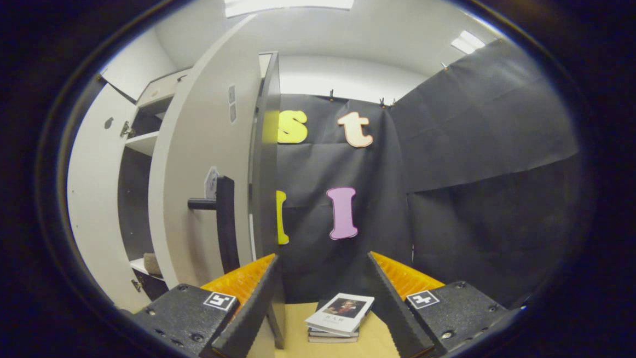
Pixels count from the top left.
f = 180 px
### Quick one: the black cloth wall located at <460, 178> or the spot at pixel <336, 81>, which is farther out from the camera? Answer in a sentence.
Of the spot at pixel <336, 81> and the black cloth wall located at <460, 178>, the one farther from the camera is the spot at pixel <336, 81>.

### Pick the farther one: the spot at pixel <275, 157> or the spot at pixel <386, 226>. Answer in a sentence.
Out of the spot at pixel <275, 157> and the spot at pixel <386, 226>, the one further from the camera is the spot at pixel <386, 226>.

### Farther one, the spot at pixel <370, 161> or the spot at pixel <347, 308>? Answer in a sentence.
Of the two, the spot at pixel <370, 161> and the spot at pixel <347, 308>, the farther is the spot at pixel <370, 161>.

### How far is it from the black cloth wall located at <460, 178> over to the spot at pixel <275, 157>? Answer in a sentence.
The straight-line distance between the black cloth wall located at <460, 178> and the spot at pixel <275, 157> is 32.0 inches.

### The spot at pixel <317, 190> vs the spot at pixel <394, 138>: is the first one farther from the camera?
Nope.

